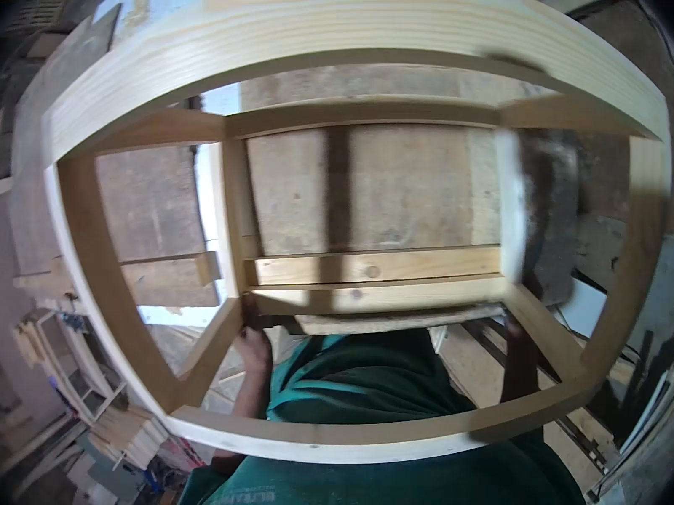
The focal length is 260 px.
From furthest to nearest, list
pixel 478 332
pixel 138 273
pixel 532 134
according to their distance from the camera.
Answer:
pixel 478 332 → pixel 138 273 → pixel 532 134

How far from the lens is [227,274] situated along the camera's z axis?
33.9 centimetres

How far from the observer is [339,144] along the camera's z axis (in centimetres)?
33.5

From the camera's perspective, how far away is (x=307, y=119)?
32.0cm

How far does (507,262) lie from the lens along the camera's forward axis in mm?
329

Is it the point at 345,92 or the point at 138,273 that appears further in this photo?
the point at 138,273

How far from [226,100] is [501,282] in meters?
0.493

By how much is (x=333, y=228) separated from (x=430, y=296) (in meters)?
0.169

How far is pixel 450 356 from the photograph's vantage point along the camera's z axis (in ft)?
3.736

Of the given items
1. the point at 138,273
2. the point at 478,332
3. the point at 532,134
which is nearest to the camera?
the point at 532,134

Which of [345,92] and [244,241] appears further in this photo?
[244,241]

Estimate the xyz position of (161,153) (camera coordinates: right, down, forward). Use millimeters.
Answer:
(-287, -164, 336)

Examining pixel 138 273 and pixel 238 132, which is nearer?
pixel 238 132

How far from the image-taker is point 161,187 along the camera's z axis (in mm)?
351

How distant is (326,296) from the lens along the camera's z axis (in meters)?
0.358

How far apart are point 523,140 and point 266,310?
48.2cm

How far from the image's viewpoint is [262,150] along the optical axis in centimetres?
34.0

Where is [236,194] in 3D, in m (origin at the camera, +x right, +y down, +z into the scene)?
(-0.145, -0.085, 0.353)

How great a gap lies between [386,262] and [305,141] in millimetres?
202

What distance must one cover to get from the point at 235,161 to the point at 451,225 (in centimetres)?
32.8

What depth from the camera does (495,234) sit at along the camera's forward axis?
35.6 centimetres

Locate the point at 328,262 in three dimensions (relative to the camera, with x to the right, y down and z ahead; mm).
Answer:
(-11, 13, 362)

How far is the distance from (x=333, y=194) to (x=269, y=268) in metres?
0.141
